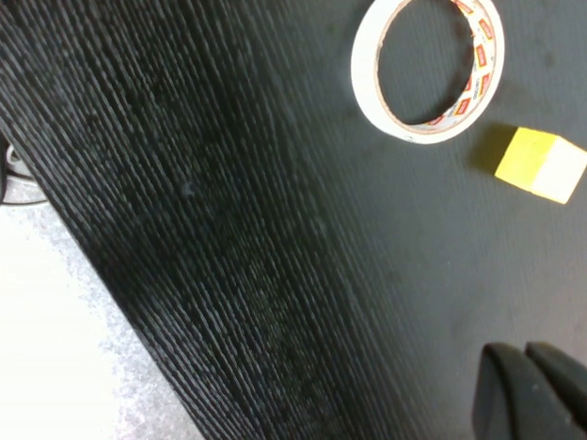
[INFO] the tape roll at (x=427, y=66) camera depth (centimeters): 38
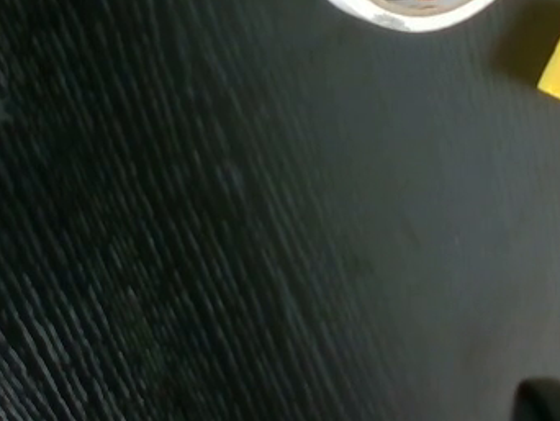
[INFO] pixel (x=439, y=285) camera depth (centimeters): 45
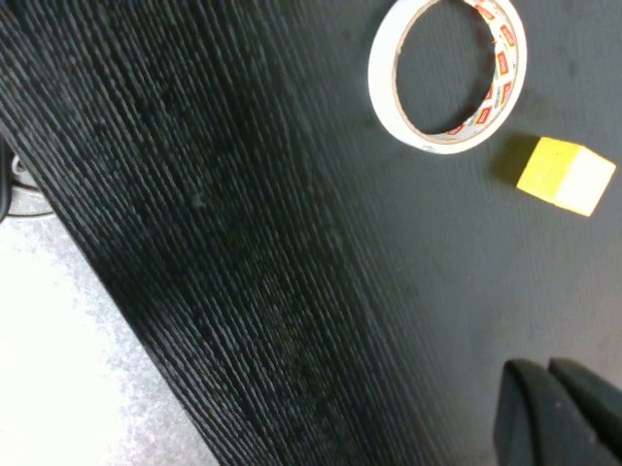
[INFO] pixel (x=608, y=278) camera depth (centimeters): 49
